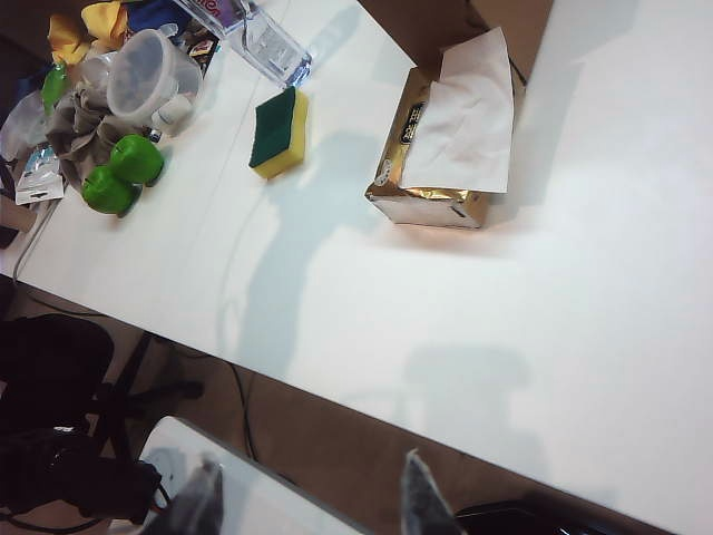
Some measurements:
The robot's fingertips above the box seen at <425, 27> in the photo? No
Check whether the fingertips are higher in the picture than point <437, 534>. Yes
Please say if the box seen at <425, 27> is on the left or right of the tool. Right
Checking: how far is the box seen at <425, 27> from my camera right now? ~0.424 m
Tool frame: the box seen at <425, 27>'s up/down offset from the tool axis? Up by 0.030 m
